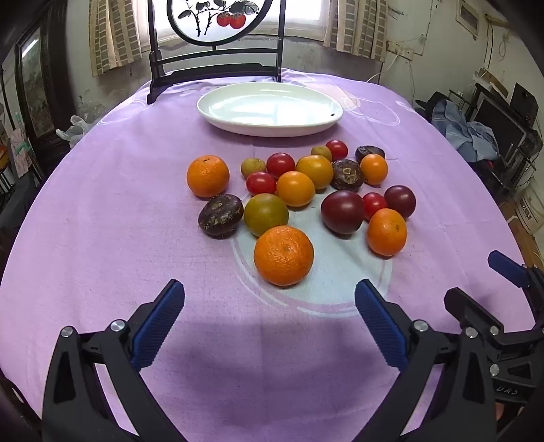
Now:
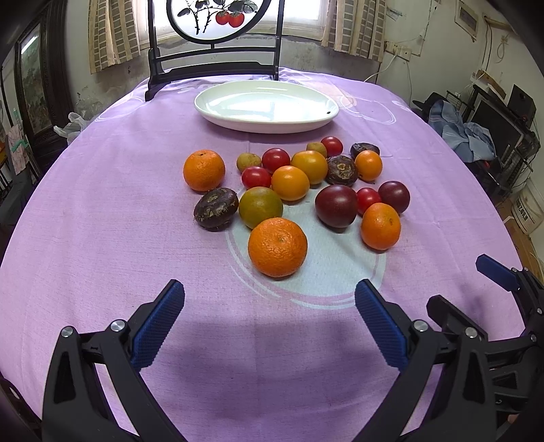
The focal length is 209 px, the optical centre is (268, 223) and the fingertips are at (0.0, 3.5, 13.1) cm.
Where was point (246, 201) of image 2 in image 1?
[252, 209]
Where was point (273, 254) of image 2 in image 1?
[279, 264]
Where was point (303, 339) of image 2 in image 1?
[310, 348]
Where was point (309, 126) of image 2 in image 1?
[314, 129]
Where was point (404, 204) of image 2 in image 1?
[410, 209]
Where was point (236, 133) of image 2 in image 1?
[240, 137]
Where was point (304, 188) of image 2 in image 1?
[309, 194]
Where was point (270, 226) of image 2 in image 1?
[277, 235]
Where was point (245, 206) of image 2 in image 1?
[251, 214]
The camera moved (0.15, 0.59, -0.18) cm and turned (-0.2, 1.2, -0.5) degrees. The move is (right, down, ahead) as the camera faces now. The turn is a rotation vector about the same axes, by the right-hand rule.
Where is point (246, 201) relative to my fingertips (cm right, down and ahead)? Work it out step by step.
Match in image 1: (252, 209)
Lens distortion: small
Without the rotation = (252, 209) rotated by (0.2, -1.2, 0.5) degrees = (248, 208)
Shift in y = 208 - 201 = 7 px, too small to triangulate
Depth by eye: about 17.2 cm
Right of the camera = (x - centre x) * depth / focal length = (246 - 268) * 17.2 / 209 = -1.8 cm
Down from the camera = (y - centre y) * depth / focal length = (201 - 223) * 17.2 / 209 = -1.8 cm
Offset = (right, down, depth) - fingertips = (-1.8, -1.8, 17.2) - (0.0, 3.5, 13.1) = (-1.8, -5.3, 4.1) cm
Between the fingers? no
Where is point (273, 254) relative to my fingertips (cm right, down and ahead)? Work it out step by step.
Match in image 1: (279, 264)
Lens distortion: small
Without the rotation = (279, 264) rotated by (0.2, -1.2, 0.5) degrees = (274, 263)
Shift in y = 263 - 254 = 9 px, too small to triangulate
Depth by eye: about 14.0 cm
Right of the camera = (x - centre x) * depth / focal length = (273 - 268) * 14.0 / 209 = 0.3 cm
Down from the camera = (y - centre y) * depth / focal length = (254 - 223) * 14.0 / 209 = 2.1 cm
Offset = (right, down, depth) - fingertips = (0.3, 2.1, 14.0) - (0.0, 3.5, 13.1) = (0.3, -1.4, 0.9) cm
Between the fingers? maybe
